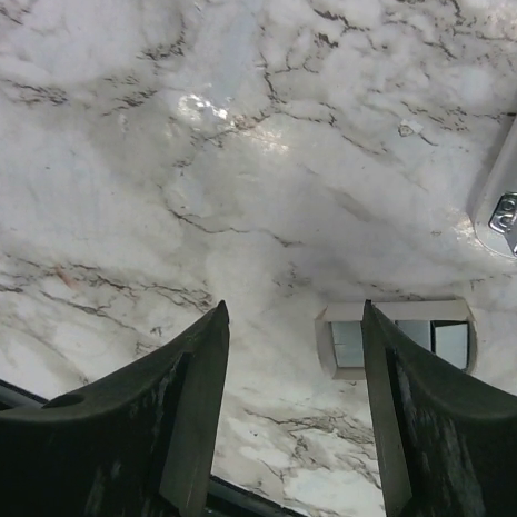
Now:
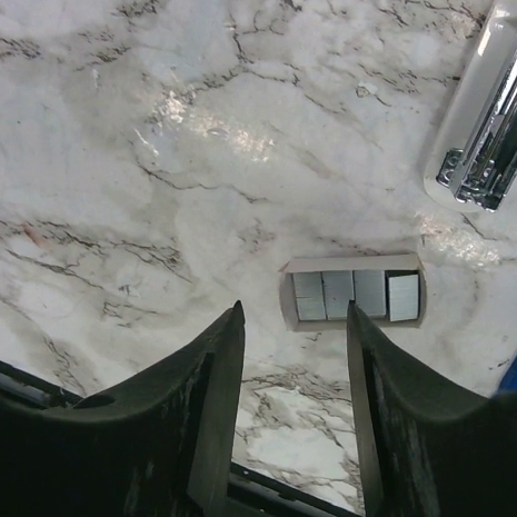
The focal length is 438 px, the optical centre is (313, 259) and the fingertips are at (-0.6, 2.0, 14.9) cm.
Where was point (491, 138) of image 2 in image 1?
out of view
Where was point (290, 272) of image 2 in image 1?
[328, 320]
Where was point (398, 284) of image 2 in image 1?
[445, 333]
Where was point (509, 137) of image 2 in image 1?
out of view
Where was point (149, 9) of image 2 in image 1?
[176, 51]
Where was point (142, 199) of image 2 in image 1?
[173, 243]
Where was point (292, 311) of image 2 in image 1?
[331, 358]
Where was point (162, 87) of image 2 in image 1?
[191, 130]
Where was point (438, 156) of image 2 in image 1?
[491, 200]
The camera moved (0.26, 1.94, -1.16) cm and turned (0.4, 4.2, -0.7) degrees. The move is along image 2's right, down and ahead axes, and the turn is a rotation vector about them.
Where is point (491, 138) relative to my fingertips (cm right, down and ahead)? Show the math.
In image 1: out of view, so can't triangulate
Estimated depth ≈ 13.3 cm
Right of the camera = (x - centre x) · depth / focal length = (491 - 313) · 13.3 / 438 = 5.4 cm
Down from the camera = (y - centre y) · depth / focal length = (138 - 259) · 13.3 / 438 = -3.7 cm
From the fingertips = (right, down, depth) - fingertips = (5.4, -3.7, 13.3) - (-0.6, 2.0, 14.9) = (6.0, -5.7, -1.6) cm
Between the fingers? no
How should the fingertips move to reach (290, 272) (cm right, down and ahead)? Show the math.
In image 1: (328, 320)
Lens distortion: small
With the camera's turn undone = (328, 320) rotated by (-0.4, -4.2, 0.7) degrees = (295, 323)
Disparity in y = 323 - 272 = 51 px
Pixels from centre = 323 - 259 = 64 px
Depth = (focal length · move down - pixels from centre · move ahead) / disparity = (438 · 1.94 - 64 · (-1.16)) / 51 = (849.72 - (-74.24)) / 51 = 923.96 / 51 = 18.1 cm
Right of the camera = (x - centre x) · depth / focal length = (290 - 313) · 18.1 / 438 = -1.0 cm
Down from the camera = (y - centre y) · depth / focal length = (272 - 259) · 18.1 / 438 = 0.5 cm
From the fingertips = (right, down, depth) - fingertips = (-1.0, 0.5, 18.1) - (-0.6, 2.0, 14.9) = (-0.4, -1.5, 3.2) cm
Between the fingers? no
